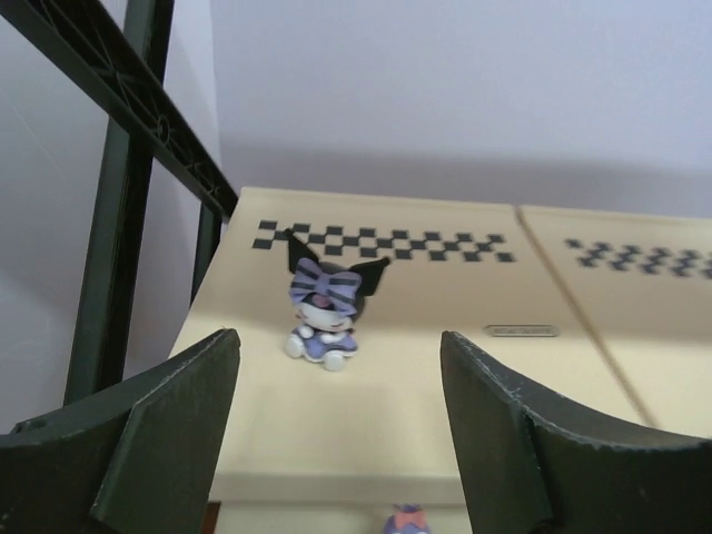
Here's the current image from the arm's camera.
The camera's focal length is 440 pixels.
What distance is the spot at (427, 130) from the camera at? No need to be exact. 464 mm
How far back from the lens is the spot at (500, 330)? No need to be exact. 247 mm
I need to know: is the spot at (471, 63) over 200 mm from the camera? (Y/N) Y
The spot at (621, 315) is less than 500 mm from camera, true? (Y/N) Y
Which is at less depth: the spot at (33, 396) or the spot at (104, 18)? The spot at (104, 18)
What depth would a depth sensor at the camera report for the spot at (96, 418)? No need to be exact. 75 mm
